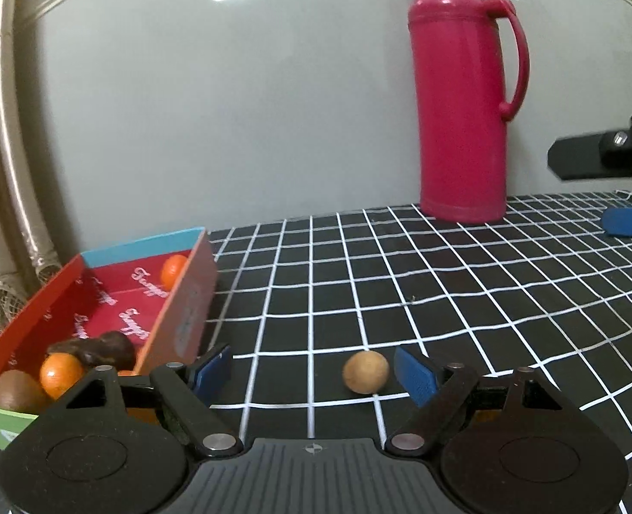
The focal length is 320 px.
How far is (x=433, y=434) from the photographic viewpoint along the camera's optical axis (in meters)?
0.060

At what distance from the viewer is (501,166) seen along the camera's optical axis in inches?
14.24

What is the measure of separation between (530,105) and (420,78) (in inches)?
9.94

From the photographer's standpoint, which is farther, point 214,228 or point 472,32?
point 214,228

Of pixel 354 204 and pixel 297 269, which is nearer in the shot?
pixel 297 269

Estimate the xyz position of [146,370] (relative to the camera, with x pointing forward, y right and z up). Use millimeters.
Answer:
(136, -85, -56)

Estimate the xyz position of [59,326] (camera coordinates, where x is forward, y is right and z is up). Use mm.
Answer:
(237, -255, -66)

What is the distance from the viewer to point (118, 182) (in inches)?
18.72

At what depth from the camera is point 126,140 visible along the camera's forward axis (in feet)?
1.465

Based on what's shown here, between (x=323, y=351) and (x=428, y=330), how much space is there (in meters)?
0.078

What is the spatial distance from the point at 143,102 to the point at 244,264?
1.105 ft

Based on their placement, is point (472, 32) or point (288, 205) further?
point (288, 205)

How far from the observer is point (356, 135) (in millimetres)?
460

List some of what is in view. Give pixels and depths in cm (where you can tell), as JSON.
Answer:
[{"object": "pale wall", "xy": [228, 125], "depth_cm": 44.9}, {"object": "small tan round fruit", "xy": [365, 371], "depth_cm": 16.8}, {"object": "red cardboard box", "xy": [99, 306], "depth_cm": 29.7}, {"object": "black checked tablecloth", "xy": [443, 297], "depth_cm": 25.3}, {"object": "dark wrinkled fruit", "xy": [108, 348], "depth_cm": 18.7}, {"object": "brown kiwi", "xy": [15, 391]}]

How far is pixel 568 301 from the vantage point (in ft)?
0.706

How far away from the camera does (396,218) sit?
1.406 ft

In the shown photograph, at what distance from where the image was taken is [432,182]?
408mm

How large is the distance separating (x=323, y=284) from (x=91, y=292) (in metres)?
0.266
